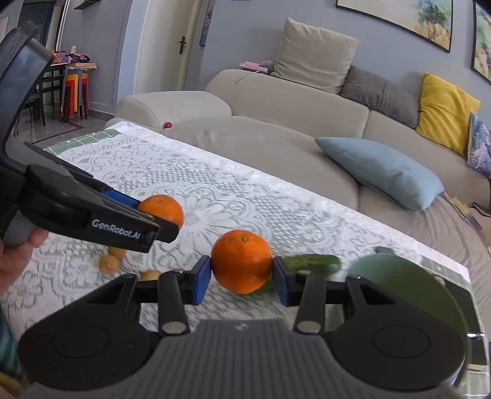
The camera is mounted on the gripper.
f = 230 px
In this picture, how far from the camera is the smoother orange at (241, 255)? I need it in mm. Digits only.
135

Estimate the smoother orange at (241, 255)'s real width, not how big it looks in the image. I need it in mm. Digits only.
38

